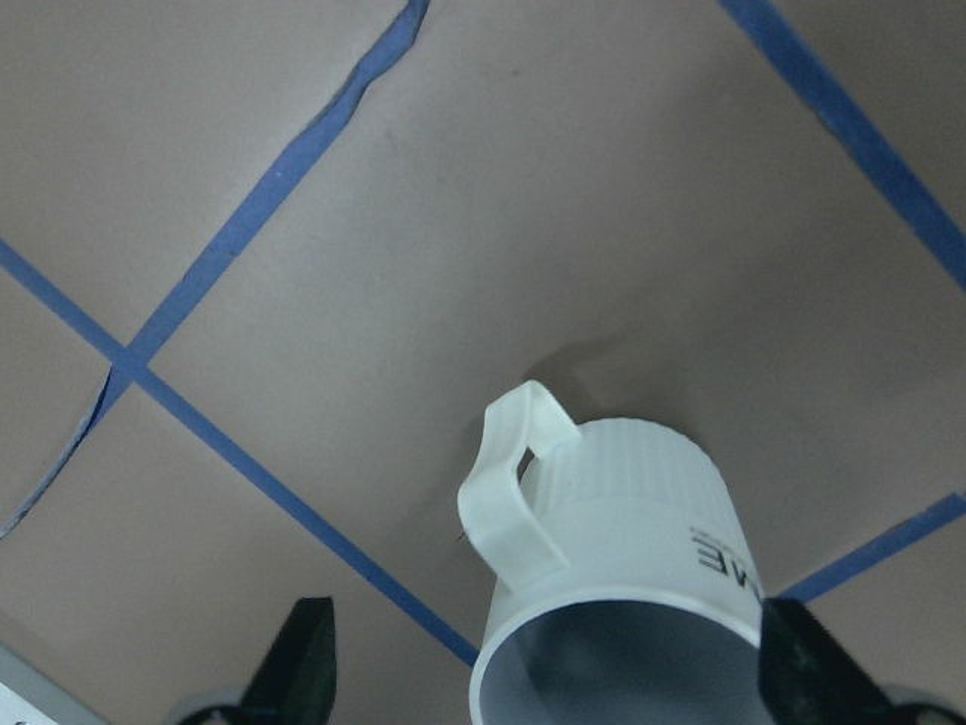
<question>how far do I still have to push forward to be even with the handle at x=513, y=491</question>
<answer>Counting only the direction the gripper points, the handle at x=513, y=491 is ahead of the jaw tips by 14 millimeters.</answer>
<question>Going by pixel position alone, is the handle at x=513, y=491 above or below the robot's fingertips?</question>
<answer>The handle at x=513, y=491 appears above the robot's fingertips in the image.</answer>
